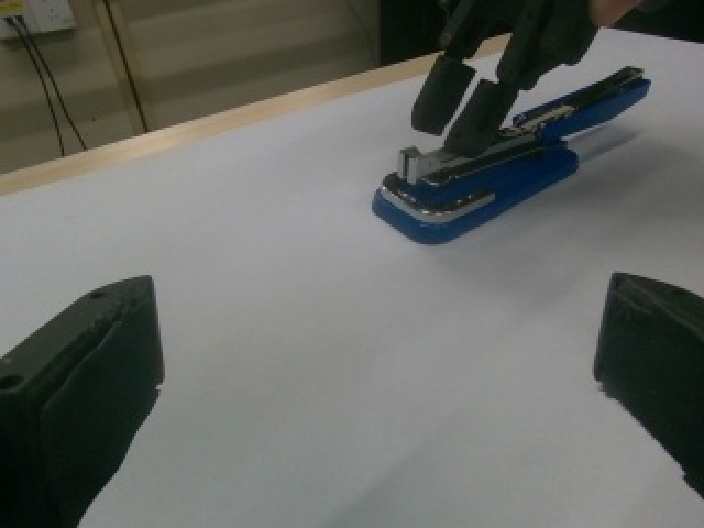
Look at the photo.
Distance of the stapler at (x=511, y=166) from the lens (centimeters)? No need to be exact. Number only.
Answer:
29
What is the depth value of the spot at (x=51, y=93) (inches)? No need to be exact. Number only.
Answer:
46
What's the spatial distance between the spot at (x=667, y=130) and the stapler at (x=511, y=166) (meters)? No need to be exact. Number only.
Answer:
0.15
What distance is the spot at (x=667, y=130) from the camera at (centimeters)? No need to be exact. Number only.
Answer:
35
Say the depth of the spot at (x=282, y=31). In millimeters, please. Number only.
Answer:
1506
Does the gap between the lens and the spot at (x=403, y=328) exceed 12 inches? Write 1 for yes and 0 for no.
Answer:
0
